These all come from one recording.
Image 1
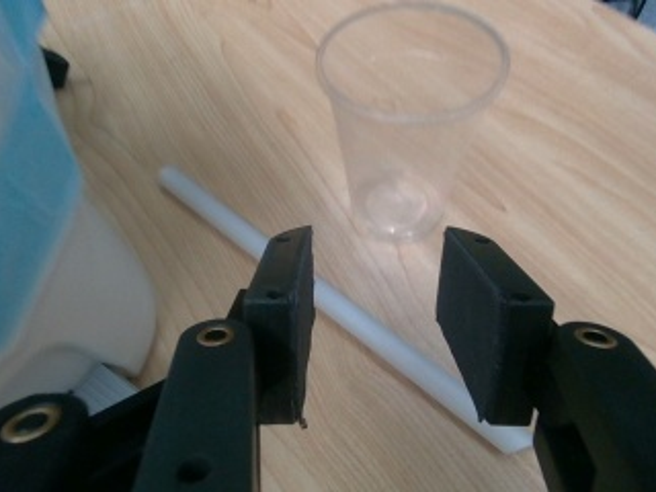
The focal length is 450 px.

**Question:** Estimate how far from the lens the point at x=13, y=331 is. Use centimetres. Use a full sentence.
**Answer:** The point at x=13, y=331 appears at a camera distance of 11.9 centimetres.

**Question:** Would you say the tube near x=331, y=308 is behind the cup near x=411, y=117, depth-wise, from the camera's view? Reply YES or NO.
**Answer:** YES.

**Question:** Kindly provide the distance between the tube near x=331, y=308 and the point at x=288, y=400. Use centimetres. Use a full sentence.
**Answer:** Measured in 3D, the distance from the tube near x=331, y=308 to the point at x=288, y=400 is 13.3 centimetres.

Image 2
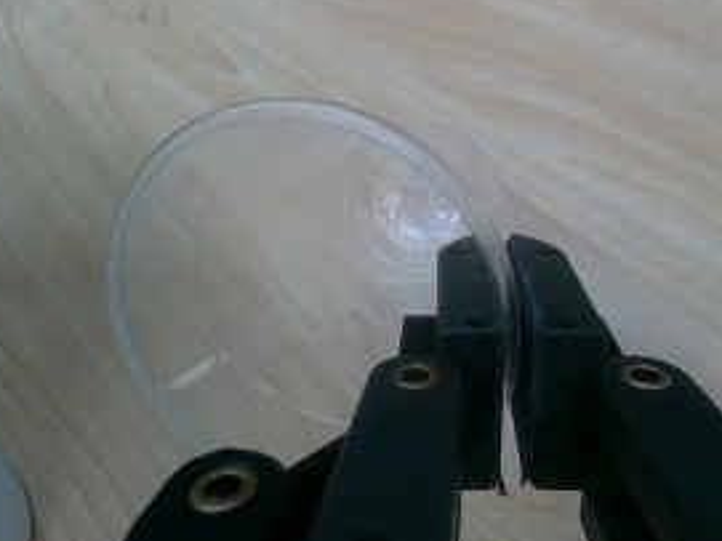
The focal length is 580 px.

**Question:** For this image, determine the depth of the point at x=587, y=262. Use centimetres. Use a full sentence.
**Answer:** The estimated depth of the point at x=587, y=262 from the camera is 20.3 centimetres.

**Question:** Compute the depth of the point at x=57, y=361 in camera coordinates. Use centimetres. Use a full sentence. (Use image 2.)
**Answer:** Relative to the camera, the point at x=57, y=361 sits at a depth of 24.4 centimetres.

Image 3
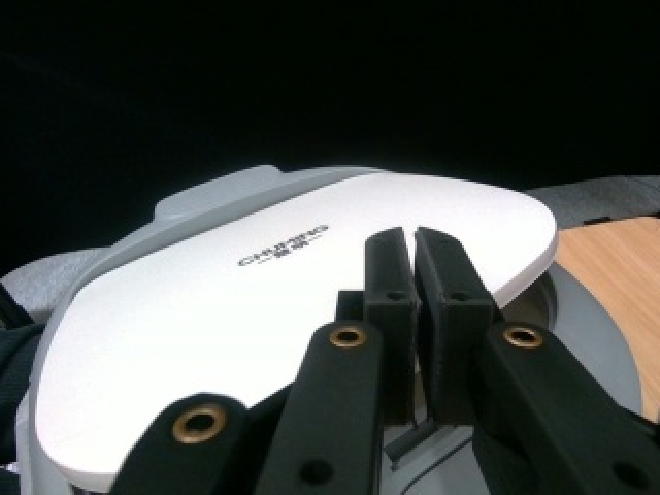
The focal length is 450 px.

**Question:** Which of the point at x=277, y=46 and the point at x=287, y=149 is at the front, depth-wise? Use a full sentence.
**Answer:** Between the point at x=277, y=46 and the point at x=287, y=149, the one that comes first in depth is the point at x=277, y=46.

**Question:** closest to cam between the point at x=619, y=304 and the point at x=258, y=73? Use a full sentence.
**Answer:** Of the two, the point at x=619, y=304 and the point at x=258, y=73, the one nearest the camera is the point at x=619, y=304.

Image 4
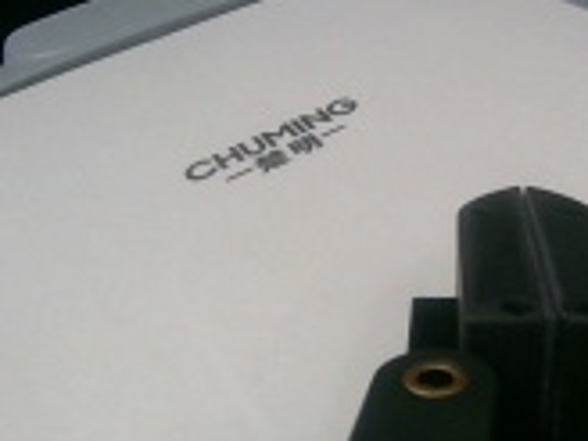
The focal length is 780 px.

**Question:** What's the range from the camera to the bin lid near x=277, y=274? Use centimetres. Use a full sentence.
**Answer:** Looking through the camera, the bin lid near x=277, y=274 is about 13.7 centimetres away.

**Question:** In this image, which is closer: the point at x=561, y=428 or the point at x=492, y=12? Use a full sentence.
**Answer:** When the point at x=561, y=428 and the point at x=492, y=12 are compared by distance to the camera, the closer is the point at x=561, y=428.

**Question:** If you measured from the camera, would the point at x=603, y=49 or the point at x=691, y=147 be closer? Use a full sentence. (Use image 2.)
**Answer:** When the point at x=603, y=49 and the point at x=691, y=147 are compared by distance to the camera, the closer is the point at x=691, y=147.

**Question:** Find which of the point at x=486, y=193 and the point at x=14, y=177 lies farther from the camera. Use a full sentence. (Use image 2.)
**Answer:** Seen from the camera, of the point at x=486, y=193 and the point at x=14, y=177 the further one is the point at x=14, y=177.

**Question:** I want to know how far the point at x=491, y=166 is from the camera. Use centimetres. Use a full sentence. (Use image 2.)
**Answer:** The depth of the point at x=491, y=166 is 23.6 centimetres.

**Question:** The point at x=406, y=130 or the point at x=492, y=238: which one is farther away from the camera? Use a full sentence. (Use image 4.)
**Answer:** Of the point at x=406, y=130 and the point at x=492, y=238, the camera is farther from the point at x=406, y=130.

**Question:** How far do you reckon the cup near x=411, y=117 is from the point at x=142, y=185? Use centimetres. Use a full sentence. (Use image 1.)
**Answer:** From the cup near x=411, y=117 to the point at x=142, y=185 it is 18.2 centimetres.

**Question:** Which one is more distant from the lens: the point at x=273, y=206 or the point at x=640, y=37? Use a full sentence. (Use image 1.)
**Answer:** Of the point at x=273, y=206 and the point at x=640, y=37, the one with the larger depth is the point at x=640, y=37.

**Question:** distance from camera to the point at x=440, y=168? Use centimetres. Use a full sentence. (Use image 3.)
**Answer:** The photo places the point at x=440, y=168 at a depth of 133.5 centimetres.

